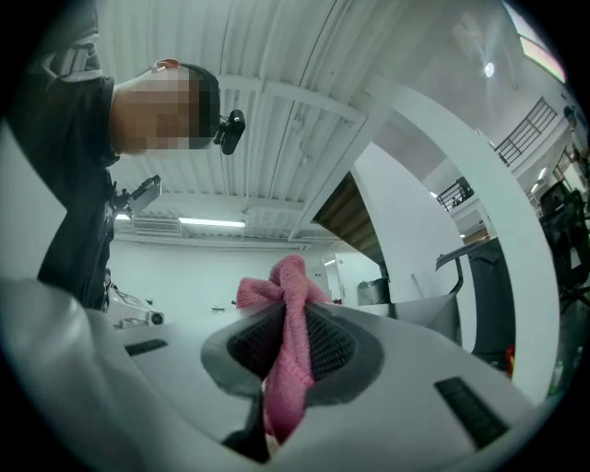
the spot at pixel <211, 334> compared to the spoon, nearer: Not in view.
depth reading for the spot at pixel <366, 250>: 2.86m.
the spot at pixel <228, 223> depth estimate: 2.37m.
